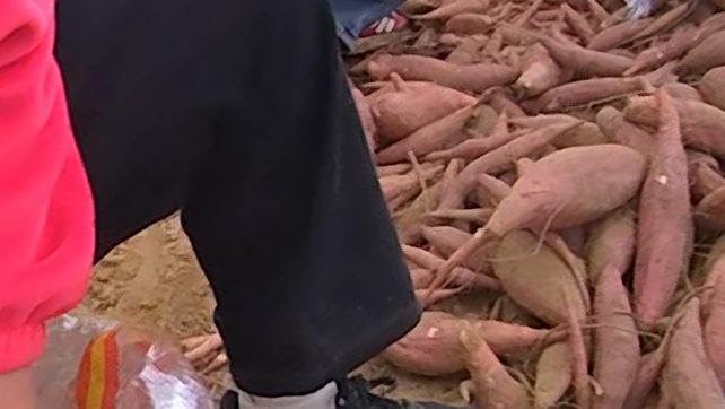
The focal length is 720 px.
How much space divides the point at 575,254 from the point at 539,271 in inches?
1.56

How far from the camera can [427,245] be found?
86.3 centimetres

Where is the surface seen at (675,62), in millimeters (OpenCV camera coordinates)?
(485, -219, 1116)

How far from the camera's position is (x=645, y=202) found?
727mm

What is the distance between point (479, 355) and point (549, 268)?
12.9 cm

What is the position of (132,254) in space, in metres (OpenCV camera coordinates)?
(-0.280, 0.061, 0.880)

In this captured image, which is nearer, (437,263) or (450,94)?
(437,263)

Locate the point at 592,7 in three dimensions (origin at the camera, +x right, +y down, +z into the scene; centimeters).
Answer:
(43.5, -37.3, 136.5)

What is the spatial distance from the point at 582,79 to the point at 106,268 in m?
0.760

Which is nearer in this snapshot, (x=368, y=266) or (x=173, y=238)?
(x=368, y=266)

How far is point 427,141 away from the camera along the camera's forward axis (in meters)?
1.051

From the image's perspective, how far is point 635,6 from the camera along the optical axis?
1278 mm

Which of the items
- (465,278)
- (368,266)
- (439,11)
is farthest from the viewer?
(439,11)

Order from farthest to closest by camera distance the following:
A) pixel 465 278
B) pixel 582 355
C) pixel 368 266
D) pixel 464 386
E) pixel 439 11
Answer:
pixel 439 11
pixel 465 278
pixel 464 386
pixel 582 355
pixel 368 266

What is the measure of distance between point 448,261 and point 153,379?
47.0 centimetres

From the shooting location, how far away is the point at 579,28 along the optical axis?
4.470 ft

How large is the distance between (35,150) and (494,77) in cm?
94.3

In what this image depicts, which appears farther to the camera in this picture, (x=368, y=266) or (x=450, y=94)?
(x=450, y=94)

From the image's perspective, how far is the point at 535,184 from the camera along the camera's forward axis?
2.292 feet

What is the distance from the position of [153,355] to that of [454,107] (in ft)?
2.568

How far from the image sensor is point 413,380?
75.2 cm

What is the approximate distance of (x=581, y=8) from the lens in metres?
1.471

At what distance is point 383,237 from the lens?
1.768 ft
